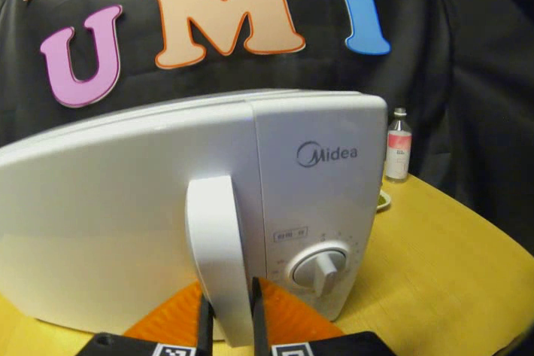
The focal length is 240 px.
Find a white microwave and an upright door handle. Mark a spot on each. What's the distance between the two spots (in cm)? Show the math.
White microwave: at (104, 206), depth ≈ 11.1 cm
Upright door handle: at (213, 237), depth ≈ 9.1 cm
Offset across the image ≈ 5.9 cm
Depth offset = 11.1 - 9.1 = 2.0 cm
Total distance = sqrt(offset across the image^2 + depth offset^2) = sqrt(5.9^2 + 2.0^2) = 6.2 cm
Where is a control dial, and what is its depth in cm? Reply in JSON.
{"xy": [319, 269], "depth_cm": 13.1}
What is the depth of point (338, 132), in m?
0.10
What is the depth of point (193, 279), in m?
0.14
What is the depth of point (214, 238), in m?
0.09
